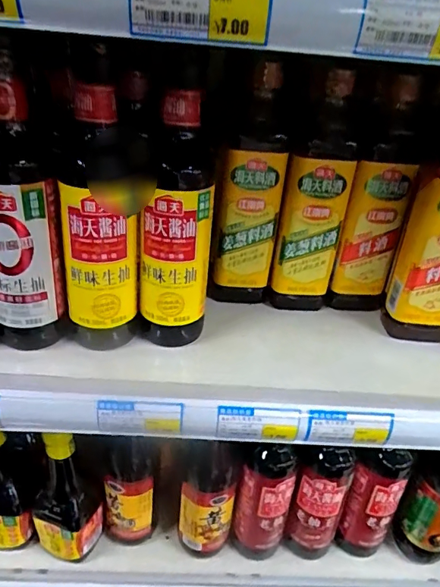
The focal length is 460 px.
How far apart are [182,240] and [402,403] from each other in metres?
0.233

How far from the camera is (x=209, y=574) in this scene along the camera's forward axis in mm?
553

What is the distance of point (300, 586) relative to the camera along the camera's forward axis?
546 millimetres

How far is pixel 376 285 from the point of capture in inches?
19.94

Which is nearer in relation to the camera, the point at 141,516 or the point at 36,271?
the point at 36,271

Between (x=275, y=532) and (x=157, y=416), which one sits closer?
(x=157, y=416)

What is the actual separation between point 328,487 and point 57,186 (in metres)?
0.413

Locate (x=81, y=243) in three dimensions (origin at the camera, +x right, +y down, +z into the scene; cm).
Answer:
(-11.3, -4.1, 37.6)

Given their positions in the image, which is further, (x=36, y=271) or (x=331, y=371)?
(x=331, y=371)

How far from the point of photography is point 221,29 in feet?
0.742

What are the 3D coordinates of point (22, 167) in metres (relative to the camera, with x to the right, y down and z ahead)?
(-0.151, -0.097, 0.353)

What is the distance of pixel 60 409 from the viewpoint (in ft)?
1.251

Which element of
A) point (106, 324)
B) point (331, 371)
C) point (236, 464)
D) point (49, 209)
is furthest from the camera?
point (236, 464)

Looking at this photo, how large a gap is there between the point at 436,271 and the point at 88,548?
50.3 cm

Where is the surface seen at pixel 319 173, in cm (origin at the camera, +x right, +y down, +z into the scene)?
(9.2, -11.2, 42.8)

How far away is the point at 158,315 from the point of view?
1.384 ft

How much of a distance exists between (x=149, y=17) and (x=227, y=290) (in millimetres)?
344

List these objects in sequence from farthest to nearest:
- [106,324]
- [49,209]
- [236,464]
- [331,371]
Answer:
[236,464] → [331,371] → [106,324] → [49,209]

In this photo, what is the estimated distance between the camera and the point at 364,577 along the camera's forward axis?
1.844ft

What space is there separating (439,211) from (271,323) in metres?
0.196

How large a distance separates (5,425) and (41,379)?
0.184 feet

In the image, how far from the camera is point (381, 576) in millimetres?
565

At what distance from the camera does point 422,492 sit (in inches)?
21.40
